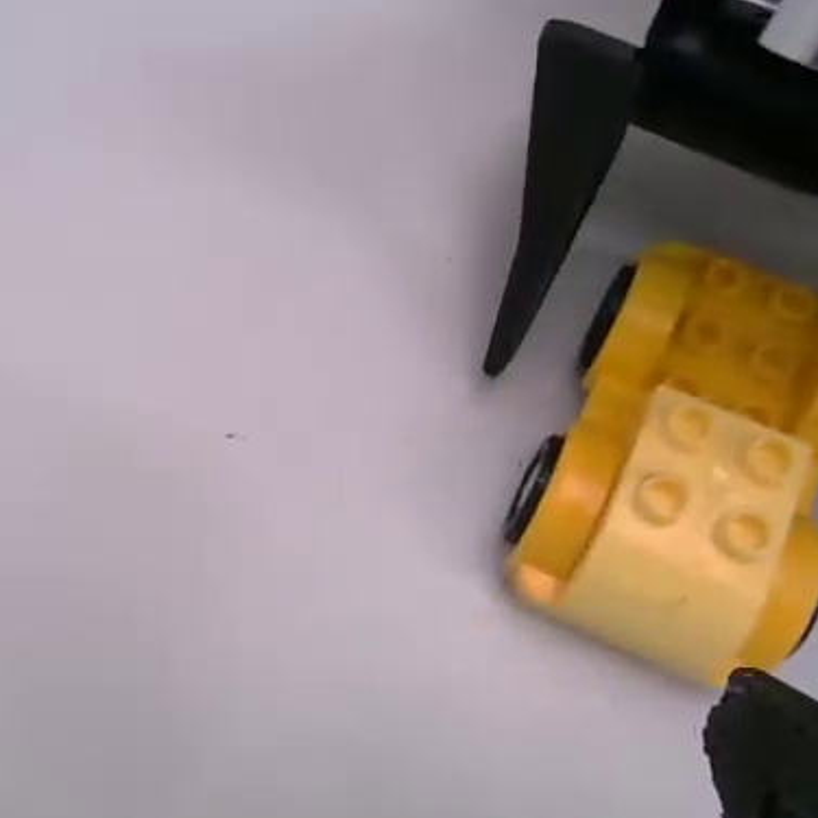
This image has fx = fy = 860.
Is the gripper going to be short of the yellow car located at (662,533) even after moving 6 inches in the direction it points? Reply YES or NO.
NO
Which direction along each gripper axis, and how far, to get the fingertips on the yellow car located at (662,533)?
right 2.7 inches, down 0.8 inches, forward 2.5 inches
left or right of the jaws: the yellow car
right
